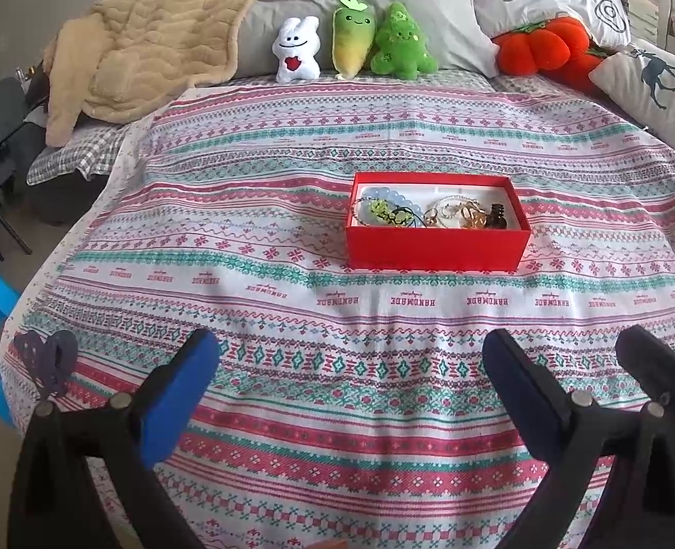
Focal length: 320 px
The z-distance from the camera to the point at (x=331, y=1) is 0.600 meters.
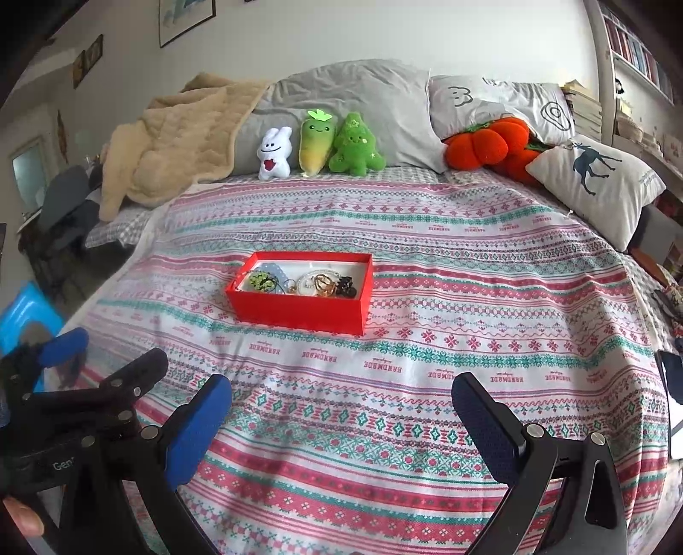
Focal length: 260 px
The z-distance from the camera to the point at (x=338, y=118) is 0.692 meters.
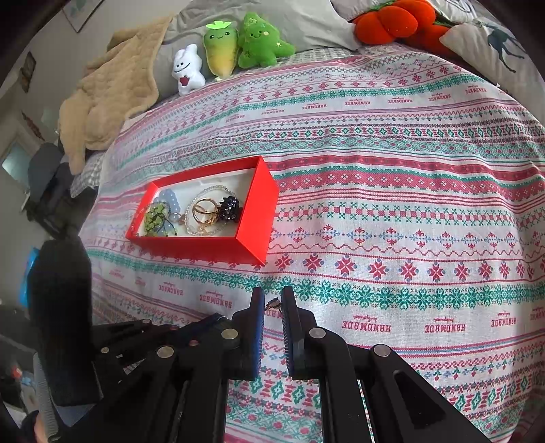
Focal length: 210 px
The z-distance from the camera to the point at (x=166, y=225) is 0.216 meters.
